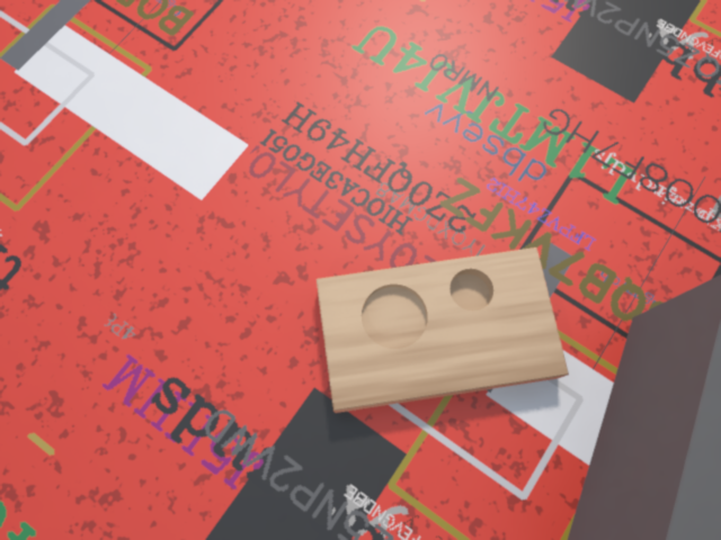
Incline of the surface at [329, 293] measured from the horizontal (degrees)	0°
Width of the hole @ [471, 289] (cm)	2.0 cm
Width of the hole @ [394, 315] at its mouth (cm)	2.9 cm
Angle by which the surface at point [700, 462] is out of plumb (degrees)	90°
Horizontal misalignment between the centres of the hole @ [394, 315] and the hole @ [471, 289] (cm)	3.7 cm
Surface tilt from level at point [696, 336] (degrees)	90°
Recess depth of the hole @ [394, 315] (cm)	0.5 cm
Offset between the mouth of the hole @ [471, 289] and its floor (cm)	0.9 cm
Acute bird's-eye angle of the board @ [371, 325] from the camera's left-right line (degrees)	9°
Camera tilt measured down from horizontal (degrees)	73°
